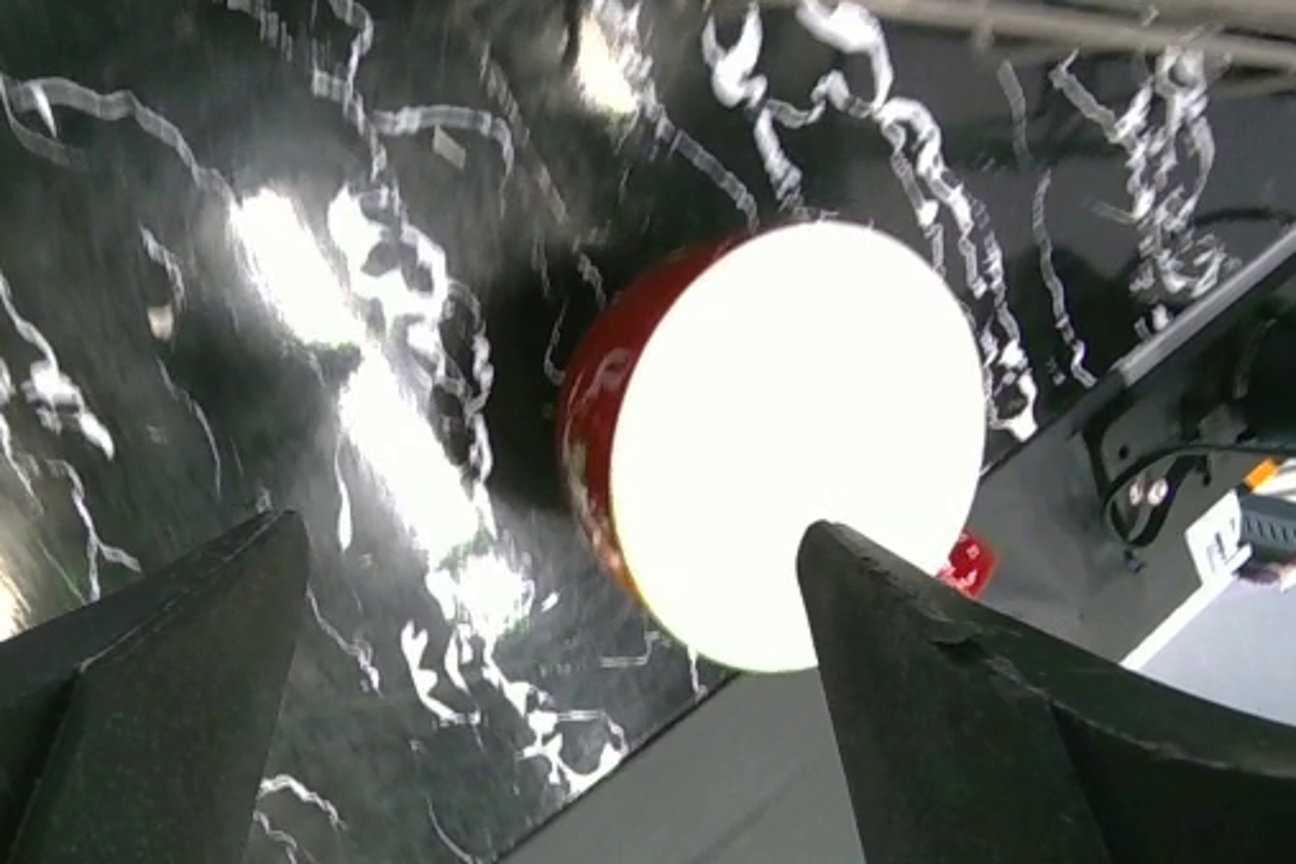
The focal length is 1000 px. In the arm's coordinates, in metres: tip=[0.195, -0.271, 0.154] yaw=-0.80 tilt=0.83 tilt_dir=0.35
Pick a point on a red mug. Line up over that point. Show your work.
Red mug: pixel (780, 443)
Spot straight below the gripper: (344, 420)
Offset right in the picture ≈ 0.088 m
Offset up in the picture ≈ 0.001 m
Picture right, in the arm's axes = (cos(yaw), sin(yaw)) = (cos(-0.80), sin(-0.80)) = (0.697, -0.717)
Picture up, in the arm's axes = (-sin(yaw), cos(yaw)) = (0.717, 0.697)
Move = offset right × picture right + offset up × picture up = 0.088 × (0.697, -0.717) + 0.001 × (0.717, 0.697) = (0.062, -0.062) m
Target = tip + move = (0.195, -0.271) + (0.062, -0.062) = (0.257, -0.333) m
Length of the move = √(0.062² + (-0.062)²) = 0.088 m
Lined up before moving (within 0.02 m)? 0.088 ≥ 0.02, so no
